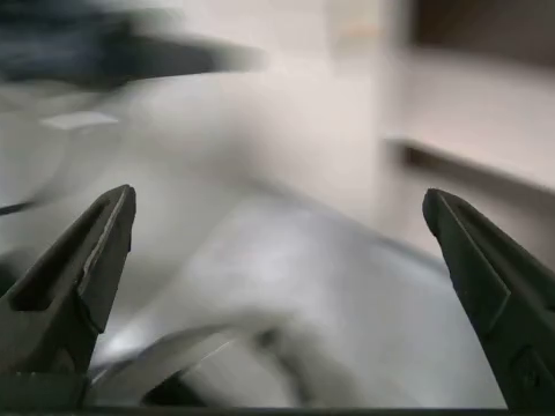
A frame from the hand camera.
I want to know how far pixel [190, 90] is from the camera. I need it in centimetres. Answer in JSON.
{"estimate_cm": 78.4}
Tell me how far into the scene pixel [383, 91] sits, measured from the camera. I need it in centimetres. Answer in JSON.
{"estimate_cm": 49.9}
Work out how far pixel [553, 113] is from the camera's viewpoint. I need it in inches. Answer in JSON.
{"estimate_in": 22.9}
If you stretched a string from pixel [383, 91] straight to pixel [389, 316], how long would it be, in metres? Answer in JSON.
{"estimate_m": 0.529}
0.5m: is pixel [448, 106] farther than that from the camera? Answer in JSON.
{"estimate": true}
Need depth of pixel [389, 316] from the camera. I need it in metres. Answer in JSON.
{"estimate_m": 0.841}
